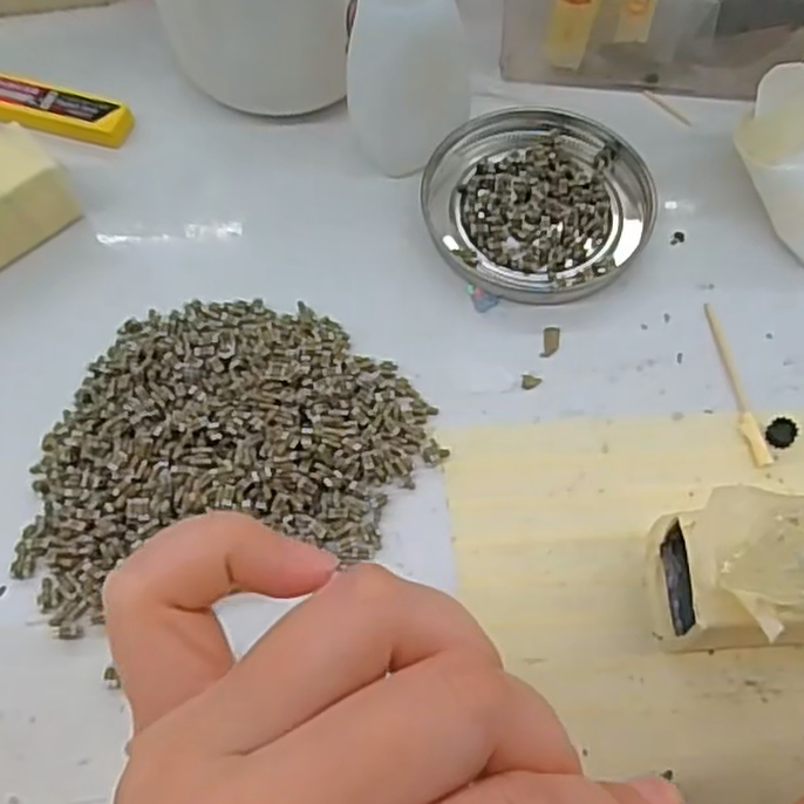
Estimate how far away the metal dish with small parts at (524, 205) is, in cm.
29.2
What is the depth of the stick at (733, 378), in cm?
26.5
